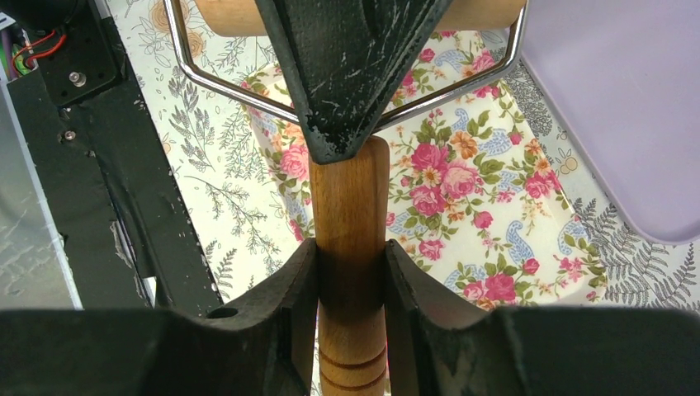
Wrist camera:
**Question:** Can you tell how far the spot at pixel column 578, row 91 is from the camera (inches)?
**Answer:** around 12.1 inches

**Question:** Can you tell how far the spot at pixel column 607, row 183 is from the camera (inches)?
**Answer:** around 11.4 inches

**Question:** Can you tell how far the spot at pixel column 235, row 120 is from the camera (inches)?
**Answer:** around 13.1 inches

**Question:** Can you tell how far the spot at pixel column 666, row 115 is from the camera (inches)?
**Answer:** around 11.8 inches

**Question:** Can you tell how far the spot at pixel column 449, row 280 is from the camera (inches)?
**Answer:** around 11.7 inches

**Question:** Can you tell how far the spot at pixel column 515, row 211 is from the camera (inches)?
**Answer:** around 11.8 inches

